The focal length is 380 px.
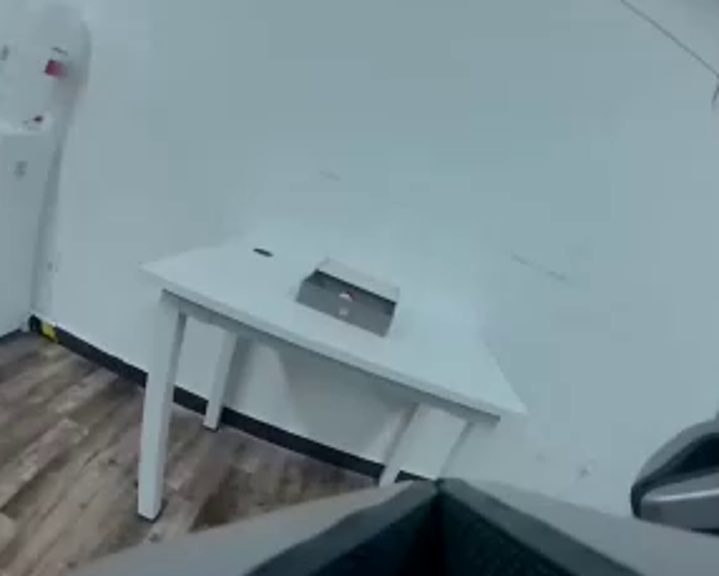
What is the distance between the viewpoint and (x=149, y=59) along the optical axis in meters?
1.102

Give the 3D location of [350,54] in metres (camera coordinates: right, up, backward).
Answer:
(-0.046, 0.707, -1.059)

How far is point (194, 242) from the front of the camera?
1226mm

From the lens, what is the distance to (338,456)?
4.251 feet

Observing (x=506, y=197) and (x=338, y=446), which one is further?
(x=338, y=446)

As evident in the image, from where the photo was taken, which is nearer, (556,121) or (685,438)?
(685,438)

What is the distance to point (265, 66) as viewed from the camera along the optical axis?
1090 millimetres

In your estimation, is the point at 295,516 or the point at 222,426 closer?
the point at 295,516

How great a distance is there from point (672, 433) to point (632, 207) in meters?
0.968

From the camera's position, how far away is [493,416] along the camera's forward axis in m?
0.656

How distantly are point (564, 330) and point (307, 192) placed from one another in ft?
3.108

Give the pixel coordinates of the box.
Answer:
[348, 295]

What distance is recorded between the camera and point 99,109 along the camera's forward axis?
1.143 meters

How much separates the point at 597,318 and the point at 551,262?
0.263 metres

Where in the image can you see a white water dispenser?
(1, 222)

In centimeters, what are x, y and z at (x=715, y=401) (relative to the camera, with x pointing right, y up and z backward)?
(145.3, -47.4, -110.9)

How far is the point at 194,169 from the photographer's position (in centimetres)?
117.4

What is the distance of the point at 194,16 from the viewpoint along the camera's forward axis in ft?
3.489

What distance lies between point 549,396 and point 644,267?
0.564 metres
